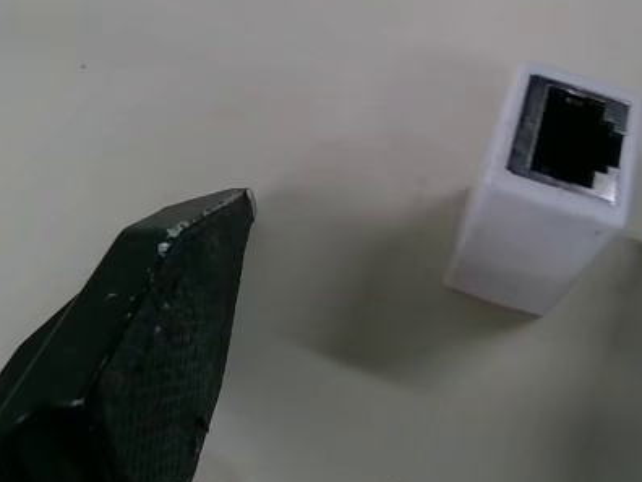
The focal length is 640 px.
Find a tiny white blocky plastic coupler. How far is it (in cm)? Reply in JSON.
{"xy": [552, 189], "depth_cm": 8.2}
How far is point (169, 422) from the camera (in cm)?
6.8
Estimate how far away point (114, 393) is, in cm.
5.8
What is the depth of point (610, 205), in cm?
8.3
